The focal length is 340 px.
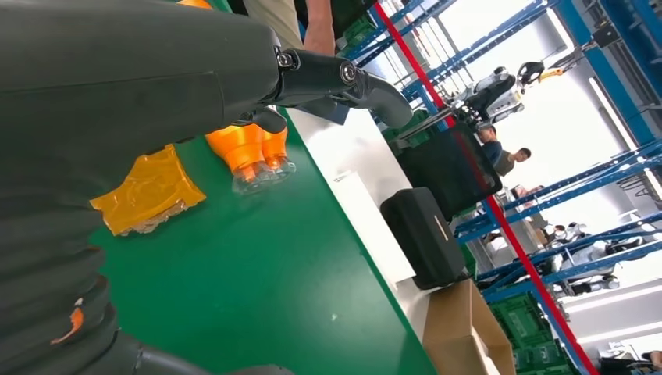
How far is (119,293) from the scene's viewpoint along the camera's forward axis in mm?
307
